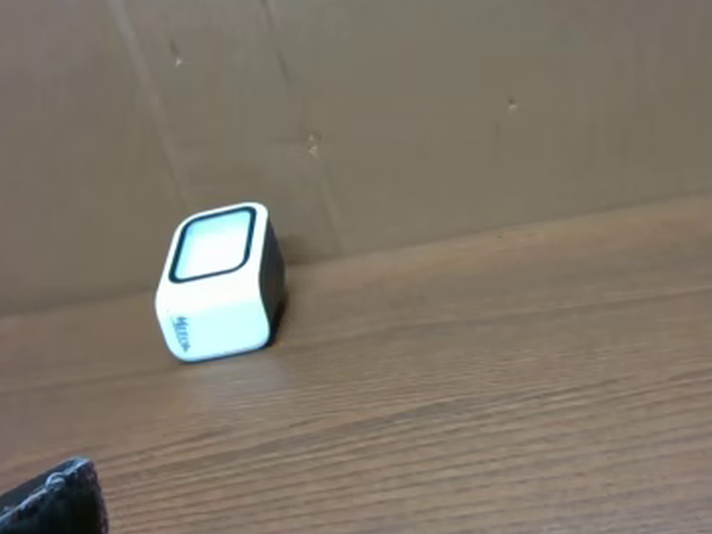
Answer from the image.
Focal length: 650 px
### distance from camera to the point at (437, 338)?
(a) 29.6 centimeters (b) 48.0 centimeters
b

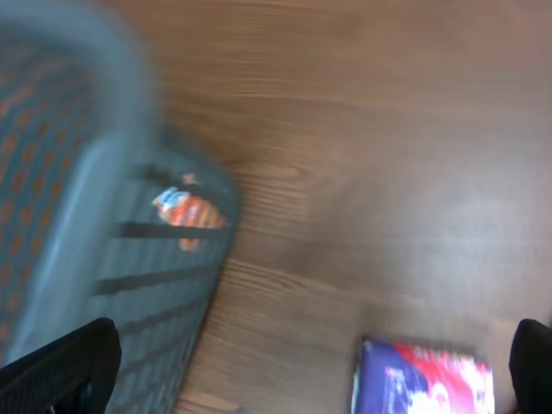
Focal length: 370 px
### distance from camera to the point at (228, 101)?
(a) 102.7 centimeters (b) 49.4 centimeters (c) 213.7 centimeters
b

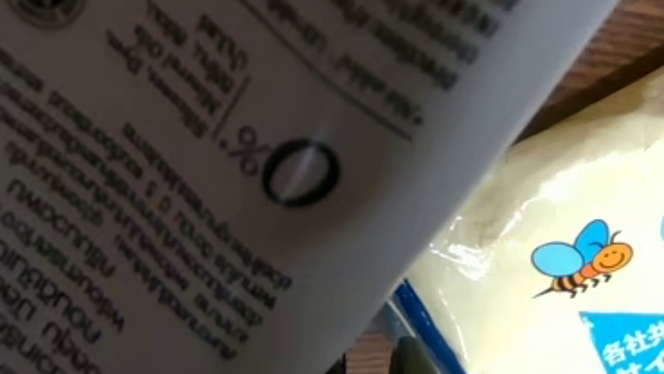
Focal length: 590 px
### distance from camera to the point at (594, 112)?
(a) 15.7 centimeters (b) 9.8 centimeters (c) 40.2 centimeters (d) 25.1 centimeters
b

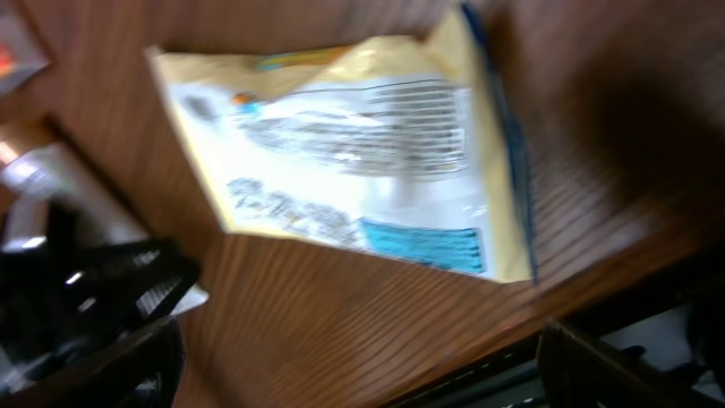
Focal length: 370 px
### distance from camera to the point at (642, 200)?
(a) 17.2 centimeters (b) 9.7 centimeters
a

